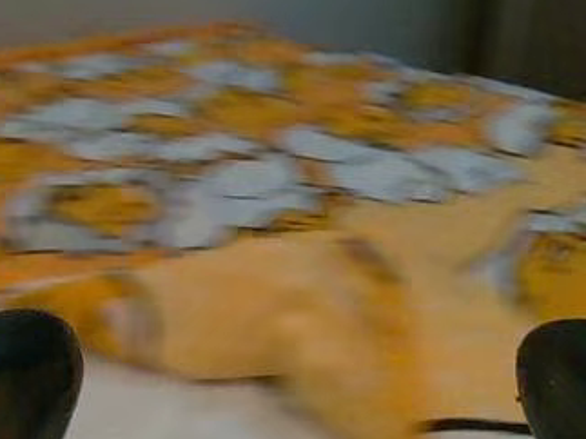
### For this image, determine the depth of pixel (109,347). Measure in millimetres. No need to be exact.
455

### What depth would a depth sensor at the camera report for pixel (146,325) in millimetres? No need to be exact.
449

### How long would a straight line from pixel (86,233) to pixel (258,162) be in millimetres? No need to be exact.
217

